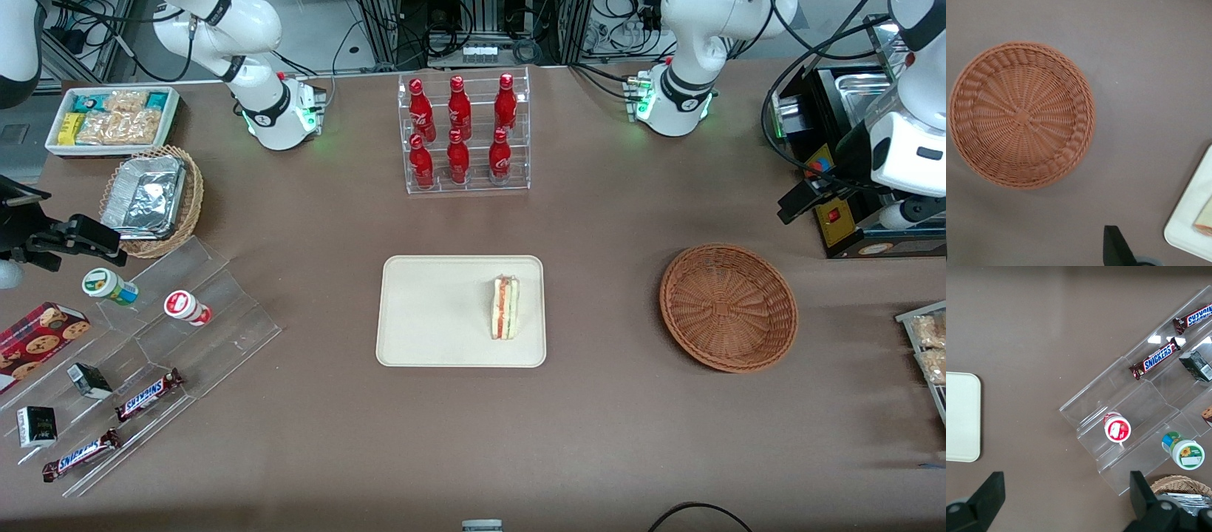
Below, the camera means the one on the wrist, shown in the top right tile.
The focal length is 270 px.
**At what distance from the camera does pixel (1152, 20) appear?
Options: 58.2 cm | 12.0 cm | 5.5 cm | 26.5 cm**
58.2 cm

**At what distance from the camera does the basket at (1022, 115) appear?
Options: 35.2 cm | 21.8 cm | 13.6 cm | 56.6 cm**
56.6 cm

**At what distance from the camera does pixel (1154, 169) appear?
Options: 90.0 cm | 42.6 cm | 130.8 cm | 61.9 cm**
61.9 cm

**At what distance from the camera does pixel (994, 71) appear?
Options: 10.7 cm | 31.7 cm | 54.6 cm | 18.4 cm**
54.6 cm

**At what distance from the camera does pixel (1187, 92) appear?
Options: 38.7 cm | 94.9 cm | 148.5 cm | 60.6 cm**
60.6 cm

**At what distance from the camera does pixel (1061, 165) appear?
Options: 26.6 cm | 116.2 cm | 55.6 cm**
55.6 cm

